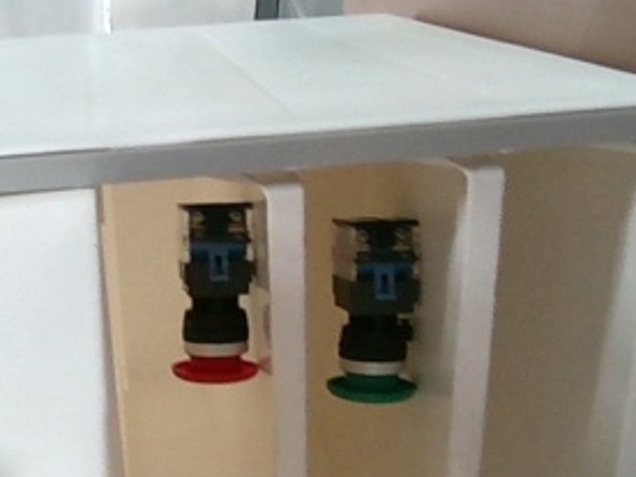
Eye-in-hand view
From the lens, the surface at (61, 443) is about 13.7 cm away.
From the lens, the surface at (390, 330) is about 38.8 cm away.
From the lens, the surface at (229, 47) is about 46.5 cm away.
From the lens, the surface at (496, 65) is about 38.6 cm away.
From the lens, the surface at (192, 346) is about 37.9 cm away.
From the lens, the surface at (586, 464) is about 38.2 cm away.
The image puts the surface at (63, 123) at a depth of 29.6 cm.
